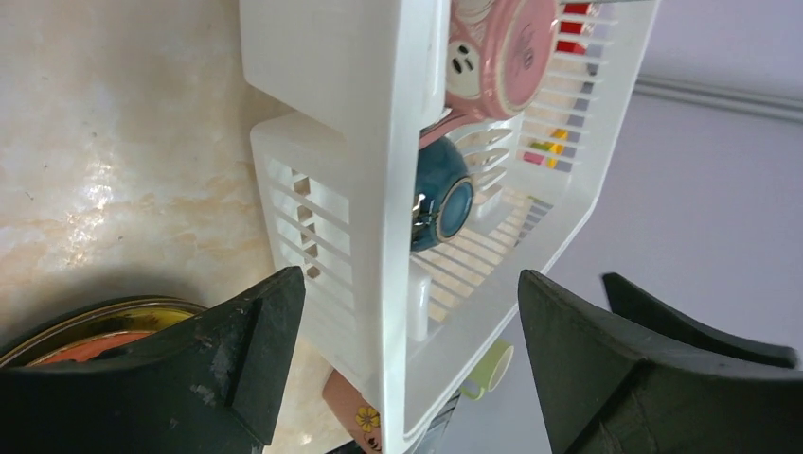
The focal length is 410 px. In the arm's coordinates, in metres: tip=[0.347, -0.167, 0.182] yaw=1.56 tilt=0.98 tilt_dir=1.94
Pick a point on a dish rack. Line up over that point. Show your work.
Dish rack: pixel (338, 54)
Going straight down, the gripper lands at: (175, 171)
Offset right in the image ≈ 0.027 m
Offset up in the image ≈ 0.068 m
Image right, in the arm's axes = (cos(yaw), sin(yaw)) = (cos(1.56), sin(1.56)) = (0.011, 1.000)
Image up, in the arm's axes = (-sin(yaw), cos(yaw)) = (-1.000, 0.011)
Move = offset right · image right + offset up · image up = 0.027 · (0.011, 1.000) + 0.068 · (-1.000, 0.011) = (-0.068, 0.028) m
Target = tip + move = (0.347, -0.167) + (-0.068, 0.028) = (0.279, -0.139) m
Distance to move = √((-0.068)² + 0.028²) = 0.074 m
Lined up before moving (within 0.02 m)? 0.074 ≥ 0.02, so no
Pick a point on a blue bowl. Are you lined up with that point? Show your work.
Blue bowl: pixel (444, 189)
Going straight down, the gripper lands at: (175, 171)
Offset right in the image ≈ 0.158 m
Offset up in the image ≈ -0.049 m
Image right, in the arm's axes = (cos(yaw), sin(yaw)) = (cos(1.56), sin(1.56)) = (0.011, 1.000)
Image up, in the arm's axes = (-sin(yaw), cos(yaw)) = (-1.000, 0.011)
Move = offset right · image right + offset up · image up = 0.158 · (0.011, 1.000) + (-0.049) · (-1.000, 0.011) = (0.051, 0.157) m
Target = tip + move = (0.347, -0.167) + (0.051, 0.157) = (0.398, -0.010) m
Distance to move = √(0.051² + 0.157²) = 0.165 m
Lined up (within 0.02 m)? 0.165 ≥ 0.02, so no
